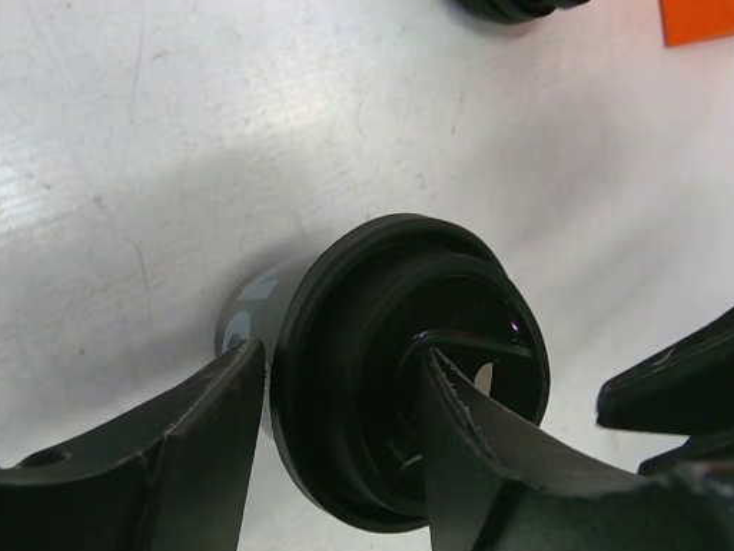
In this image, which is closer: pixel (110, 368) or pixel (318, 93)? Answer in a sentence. Pixel (110, 368) is closer to the camera.
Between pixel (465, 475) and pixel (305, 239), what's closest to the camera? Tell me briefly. Pixel (465, 475), it seems.
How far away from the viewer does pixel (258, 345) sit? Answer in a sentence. I'd estimate 5.7 inches.
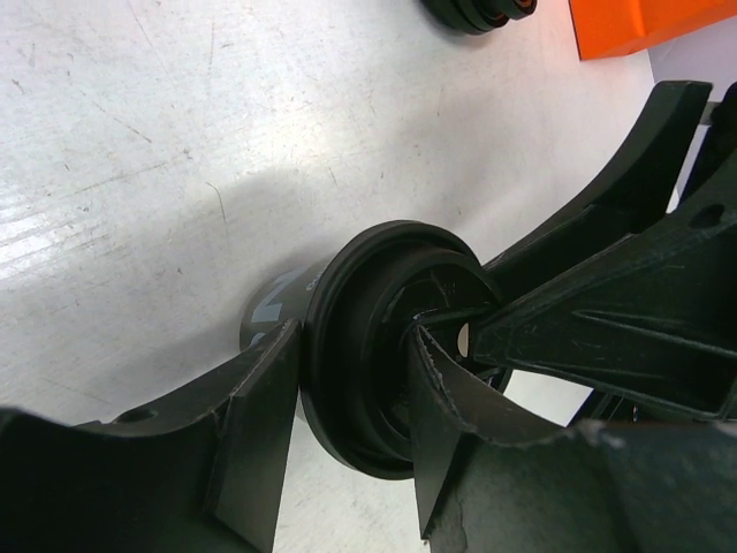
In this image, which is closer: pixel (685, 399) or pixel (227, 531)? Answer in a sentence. Pixel (227, 531) is closer to the camera.
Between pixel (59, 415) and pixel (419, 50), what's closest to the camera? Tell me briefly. Pixel (59, 415), it seems.
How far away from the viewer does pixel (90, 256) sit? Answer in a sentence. I'd estimate 7.2 inches.
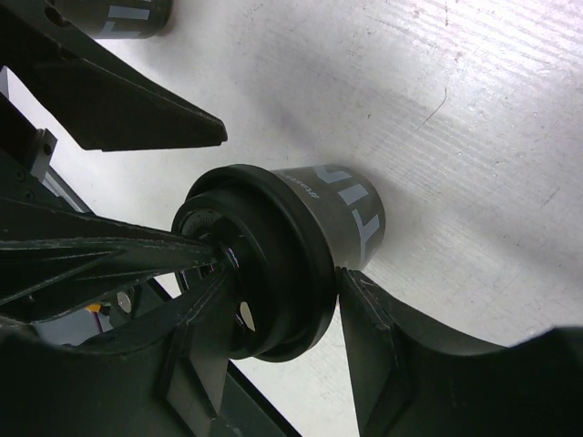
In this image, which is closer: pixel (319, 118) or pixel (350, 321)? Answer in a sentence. Pixel (350, 321) is closer to the camera.
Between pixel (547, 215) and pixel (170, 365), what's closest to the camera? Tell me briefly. Pixel (170, 365), it seems.
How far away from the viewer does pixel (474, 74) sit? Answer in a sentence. I'd estimate 6.7 inches.
